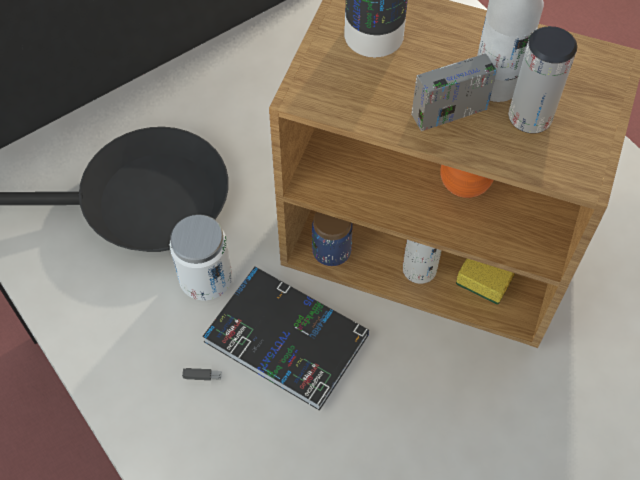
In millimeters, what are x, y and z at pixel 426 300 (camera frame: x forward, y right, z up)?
(1443, 163, -93)

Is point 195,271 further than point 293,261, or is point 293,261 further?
point 293,261

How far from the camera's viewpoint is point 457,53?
1.19 meters

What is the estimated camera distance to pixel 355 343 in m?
1.40

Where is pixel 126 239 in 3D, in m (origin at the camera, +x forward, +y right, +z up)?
(1.507, -0.310, 0.001)

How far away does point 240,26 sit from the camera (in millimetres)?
1743

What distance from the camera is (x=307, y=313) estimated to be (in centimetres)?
142.2

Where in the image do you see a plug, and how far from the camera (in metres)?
(201, 374), 1.381 metres

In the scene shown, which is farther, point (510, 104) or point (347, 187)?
point (347, 187)

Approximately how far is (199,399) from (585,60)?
71.3 centimetres

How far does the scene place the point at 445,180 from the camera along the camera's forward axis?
127.9cm

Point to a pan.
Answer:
[143, 187]

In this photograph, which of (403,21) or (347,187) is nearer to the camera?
(403,21)

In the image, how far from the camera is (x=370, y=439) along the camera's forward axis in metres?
1.34

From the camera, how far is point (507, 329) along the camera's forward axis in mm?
1419

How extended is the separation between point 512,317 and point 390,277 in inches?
7.69

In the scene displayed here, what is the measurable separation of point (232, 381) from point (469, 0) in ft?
2.86

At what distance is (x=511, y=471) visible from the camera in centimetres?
132.1

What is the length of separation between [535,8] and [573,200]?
22.3cm
